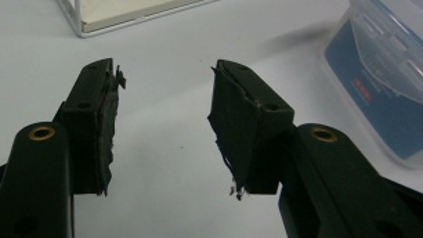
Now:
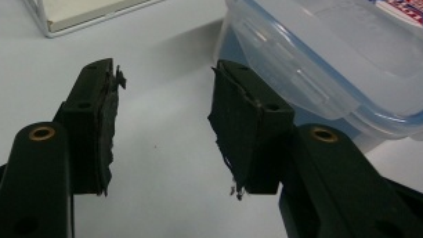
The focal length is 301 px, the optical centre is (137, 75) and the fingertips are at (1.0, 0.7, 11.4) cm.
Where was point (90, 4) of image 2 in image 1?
[122, 8]
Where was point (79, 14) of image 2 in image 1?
[111, 17]
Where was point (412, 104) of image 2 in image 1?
out of view
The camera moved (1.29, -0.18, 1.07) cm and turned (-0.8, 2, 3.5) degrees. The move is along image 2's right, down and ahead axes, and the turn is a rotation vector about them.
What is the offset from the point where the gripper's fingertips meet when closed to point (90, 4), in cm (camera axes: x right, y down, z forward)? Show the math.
Same point in image 1: (122, 8)
Lens distortion: small
Corrected for the turn = (122, 8) rotated by (0.8, -2, -3.5) degrees = (107, 5)
Disparity in x = 107 − 90 = 17 px
Pixels from centre = 107 − 137 = -30 px
Depth = (focal length × move right − pixels from centre × move ahead) ÷ disparity = (301 × 1.29 − (-30) × 1.07) ÷ 17 = (388.29 − (-32.1)) ÷ 17 = 420.39 ÷ 17 = 24.7 cm
Right of the camera = (x − centre x) × depth ÷ focal length = (90 − 137) × 24.7 ÷ 301 = -3.9 cm
Down from the camera = (y − centre y) × depth ÷ focal length = (4 − 75) × 24.7 ÷ 301 = -5.8 cm
Offset = (right, down, depth) − fingertips = (-3.9, -5.8, 24.7) − (1.0, 0.7, 11.4) = (-4.9, -6.5, 13.3) cm
Between the fingers? no
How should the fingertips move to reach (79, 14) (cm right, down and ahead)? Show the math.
Same point in image 1: (111, 17)
Lens distortion: small
Corrected for the turn = (111, 17) rotated by (0.8, -2, -3.5) degrees = (97, 14)
Disparity in x = 97 − 79 = 18 px
Pixels from centre = 97 − 137 = -40 px
Depth = (focal length × move right − pixels from centre × move ahead) ÷ disparity = (301 × 1.29 − (-40) × 1.07) ÷ 18 = (388.29 − (-42.8)) ÷ 18 = 431.09 ÷ 18 = 23.9 cm
Right of the camera = (x − centre x) × depth ÷ focal length = (79 − 137) × 23.9 ÷ 301 = -4.6 cm
Down from the camera = (y − centre y) × depth ÷ focal length = (14 − 75) × 23.9 ÷ 301 = -4.8 cm
Offset = (right, down, depth) − fingertips = (-4.6, -4.8, 23.9) − (1.0, 0.7, 11.4) = (-5.6, -5.5, 12.5) cm
Between the fingers? no
